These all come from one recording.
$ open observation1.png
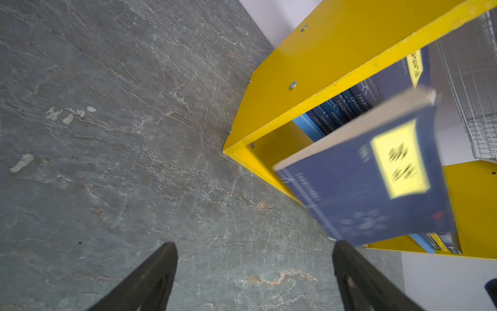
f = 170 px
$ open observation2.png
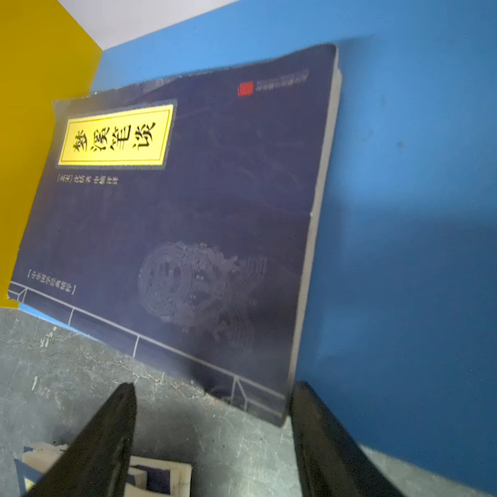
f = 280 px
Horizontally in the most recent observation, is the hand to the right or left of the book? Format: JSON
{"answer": "right"}
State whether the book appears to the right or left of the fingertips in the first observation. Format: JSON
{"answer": "right"}
